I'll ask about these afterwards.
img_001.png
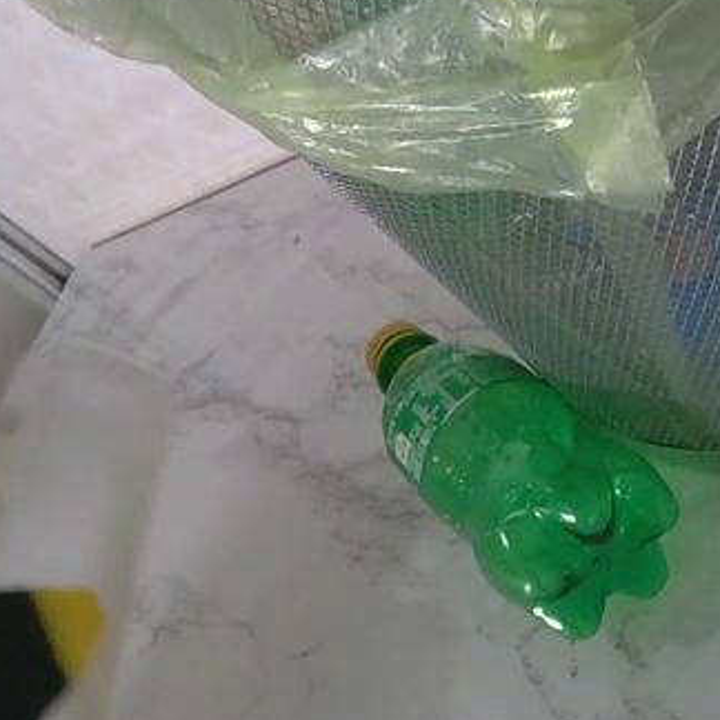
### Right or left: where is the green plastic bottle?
right

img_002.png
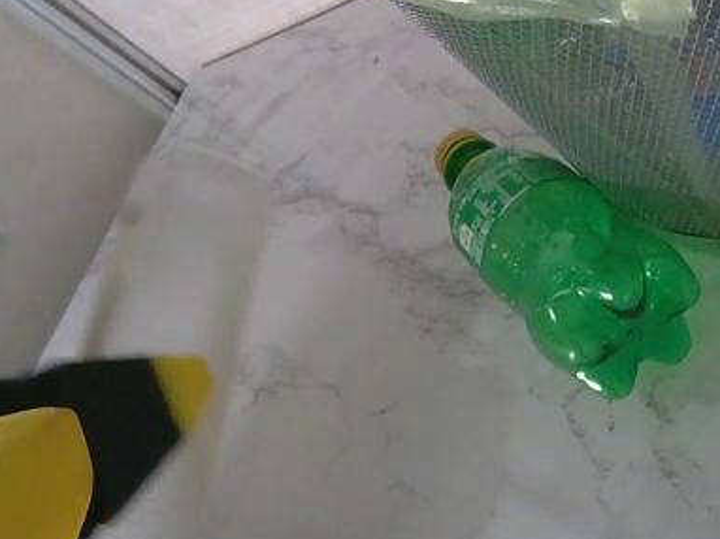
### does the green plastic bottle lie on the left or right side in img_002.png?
right

